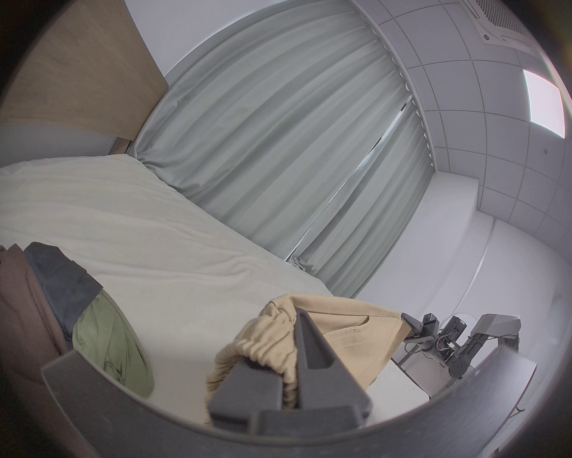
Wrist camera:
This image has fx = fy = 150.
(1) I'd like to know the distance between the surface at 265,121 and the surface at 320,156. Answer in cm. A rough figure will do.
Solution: In the real scene, the surface at 265,121 and the surface at 320,156 are separated by 48 cm, point to point.
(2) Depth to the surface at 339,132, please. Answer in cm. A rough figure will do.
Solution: Relative to the camera, the surface at 339,132 sits at a depth of 110 cm.
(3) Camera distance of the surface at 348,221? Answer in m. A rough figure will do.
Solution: From the viewpoint of this photo, the surface at 348,221 is 1.43 m away.
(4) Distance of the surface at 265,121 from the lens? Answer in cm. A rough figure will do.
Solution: The surface at 265,121 sits 88 cm from the camera.
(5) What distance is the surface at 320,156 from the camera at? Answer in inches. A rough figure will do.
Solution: In this image, the depth of the surface at 320,156 is roughly 44 in.
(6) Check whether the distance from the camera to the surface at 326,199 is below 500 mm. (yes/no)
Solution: No.
